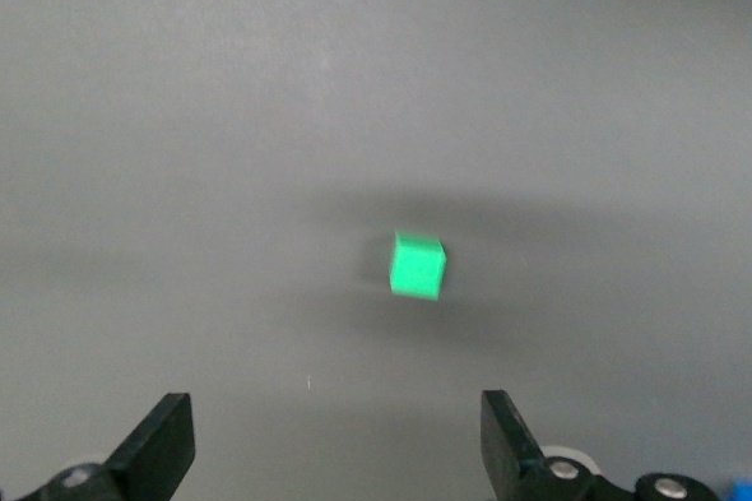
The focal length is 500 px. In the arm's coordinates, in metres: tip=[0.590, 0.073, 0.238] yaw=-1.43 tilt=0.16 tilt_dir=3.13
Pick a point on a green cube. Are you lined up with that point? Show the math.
Green cube: pixel (418, 263)
Going straight down, the gripper lands at: (363, 242)
Gap right in the image ≈ 0.042 m
Gap up in the image ≈ -0.009 m
Image right, in the arm's axes = (cos(yaw), sin(yaw)) = (cos(-1.43), sin(-1.43)) = (0.140, -0.990)
Image up, in the arm's axes = (-sin(yaw), cos(yaw)) = (0.990, 0.140)
Move = gap right · image right + gap up · image up = 0.042 · (0.140, -0.990) + (-0.009) · (0.990, 0.140) = (-0.003, -0.043) m
Goal = tip + move = (0.590, 0.073) + (-0.003, -0.043) = (0.587, 0.030) m
Distance to move = √((-0.003)² + (-0.043)²) = 0.043 m
Lined up (within 0.02 m)? 0.043 ≥ 0.02, so no
